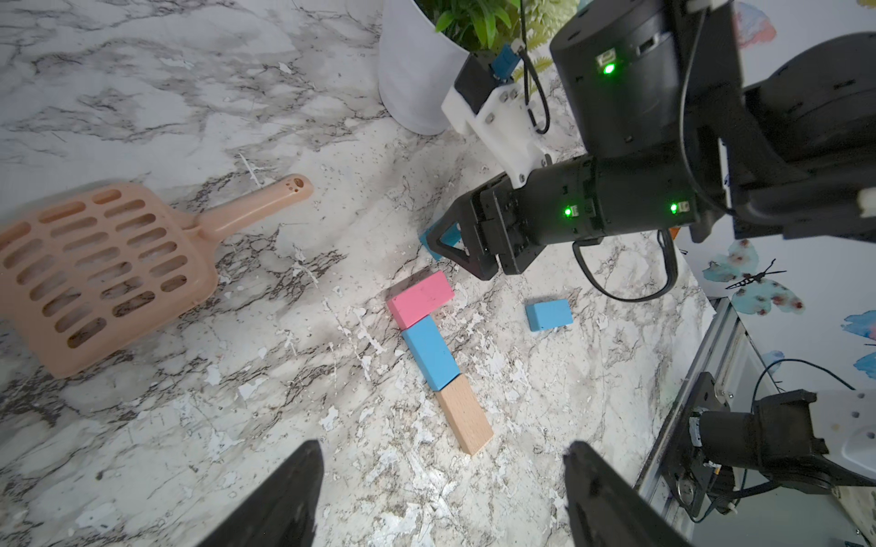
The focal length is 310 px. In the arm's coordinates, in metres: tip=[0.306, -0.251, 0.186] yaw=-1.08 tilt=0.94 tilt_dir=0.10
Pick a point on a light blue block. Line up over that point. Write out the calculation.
Light blue block: at (451, 238)
Going straight down, the gripper lands at: (340, 425)
Error right in the image ≈ 0.076 m
Error up in the image ≈ 0.150 m
Image right, in the arm's axes = (cos(yaw), sin(yaw)) = (cos(-1.08), sin(-1.08)) = (0.471, -0.882)
Image up, in the arm's axes = (-sin(yaw), cos(yaw)) = (0.882, 0.471)
Move = error right · image right + error up · image up = 0.076 · (0.471, -0.882) + 0.150 · (0.882, 0.471) = (0.168, 0.004) m
New position = tip + move = (0.306, -0.251) + (0.168, 0.004) = (0.474, -0.247) m
Length of the move = √(0.168² + 0.004²) = 0.168 m
Lined up already (within 0.02 m)? 0.168 ≥ 0.02, so no
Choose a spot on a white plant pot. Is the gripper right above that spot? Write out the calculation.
White plant pot: at (421, 61)
Going straight down, the gripper lands at: (340, 425)
Error right in the image ≈ 0.020 m
Error up in the image ≈ 0.274 m
Image right, in the arm's axes = (cos(yaw), sin(yaw)) = (cos(-1.08), sin(-1.08)) = (0.471, -0.882)
Image up, in the arm's axes = (-sin(yaw), cos(yaw)) = (0.882, 0.471)
Move = error right · image right + error up · image up = 0.020 · (0.471, -0.882) + 0.274 · (0.882, 0.471) = (0.251, 0.111) m
New position = tip + move = (0.306, -0.251) + (0.251, 0.111) = (0.557, -0.140) m
Length of the move = √(0.251² + 0.111²) = 0.274 m
Lined up (within 0.02 m)? 0.274 ≥ 0.02, so no
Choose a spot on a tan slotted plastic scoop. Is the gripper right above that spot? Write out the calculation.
Tan slotted plastic scoop: at (107, 265)
Going straight down, the gripper lands at: (340, 425)
Error right in the image ≈ -0.153 m
Error up in the image ≈ 0.090 m
Image right, in the arm's axes = (cos(yaw), sin(yaw)) = (cos(-1.08), sin(-1.08)) = (0.471, -0.882)
Image up, in the arm's axes = (-sin(yaw), cos(yaw)) = (0.882, 0.471)
Move = error right · image right + error up · image up = -0.153 · (0.471, -0.882) + 0.090 · (0.882, 0.471) = (0.007, 0.177) m
New position = tip + move = (0.306, -0.251) + (0.007, 0.177) = (0.313, -0.074) m
Length of the move = √(0.007² + 0.177²) = 0.177 m
Lined up (within 0.02 m)? 0.177 ≥ 0.02, so no
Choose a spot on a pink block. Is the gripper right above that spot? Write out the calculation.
Pink block: at (430, 293)
Going straight down, the gripper lands at: (340, 425)
Error right in the image ≈ 0.067 m
Error up in the image ≈ 0.106 m
Image right, in the arm's axes = (cos(yaw), sin(yaw)) = (cos(-1.08), sin(-1.08)) = (0.471, -0.882)
Image up, in the arm's axes = (-sin(yaw), cos(yaw)) = (0.882, 0.471)
Move = error right · image right + error up · image up = 0.067 · (0.471, -0.882) + 0.106 · (0.882, 0.471) = (0.125, -0.009) m
New position = tip + move = (0.306, -0.251) + (0.125, -0.009) = (0.431, -0.260) m
Length of the move = √(0.125² + (-0.009)²) = 0.125 m
Lined up (within 0.02 m)? 0.125 ≥ 0.02, so no
